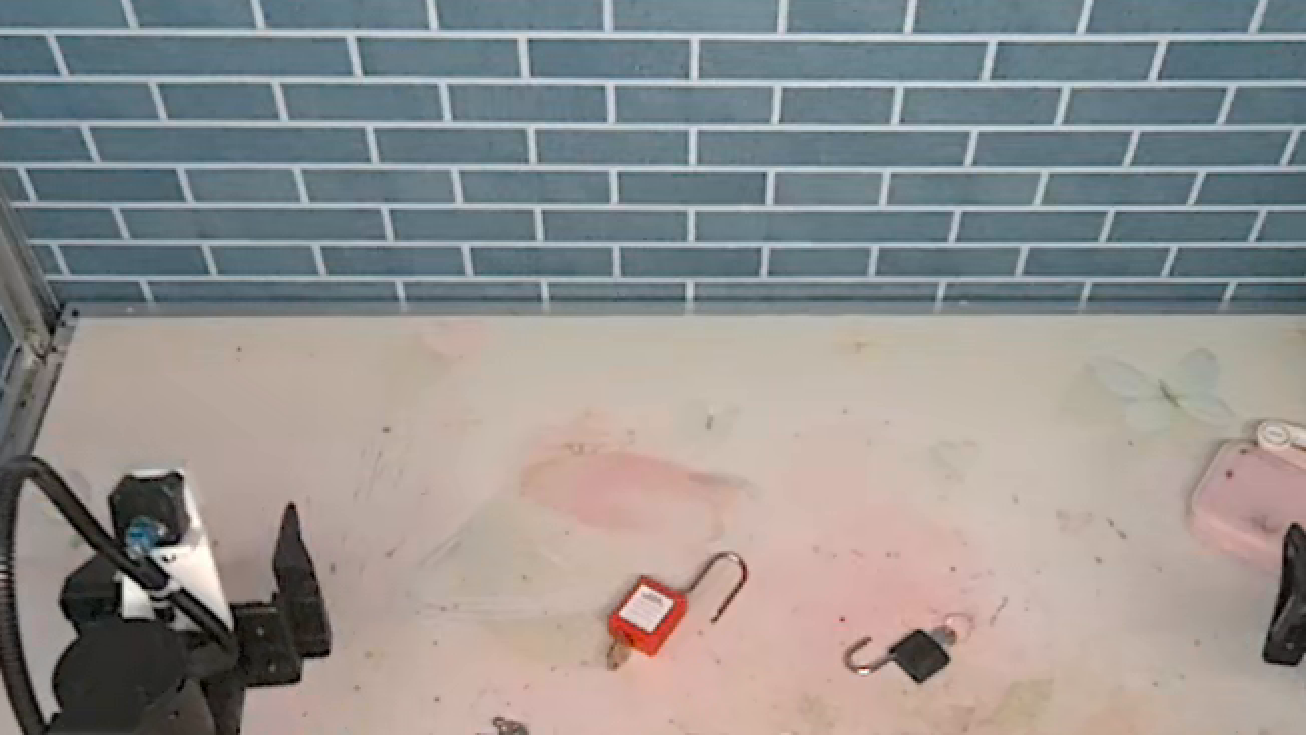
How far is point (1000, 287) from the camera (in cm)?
126.3
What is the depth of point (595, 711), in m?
1.003
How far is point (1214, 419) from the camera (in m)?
1.177
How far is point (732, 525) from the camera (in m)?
1.097
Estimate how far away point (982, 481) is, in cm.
112.9
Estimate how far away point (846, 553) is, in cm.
108.6
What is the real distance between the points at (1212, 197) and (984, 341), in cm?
21.3
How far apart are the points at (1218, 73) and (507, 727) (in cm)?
69.8
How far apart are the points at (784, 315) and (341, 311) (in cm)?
38.3
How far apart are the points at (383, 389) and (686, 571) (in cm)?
30.1
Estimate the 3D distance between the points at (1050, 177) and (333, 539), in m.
0.625
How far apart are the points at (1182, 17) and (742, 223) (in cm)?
36.5
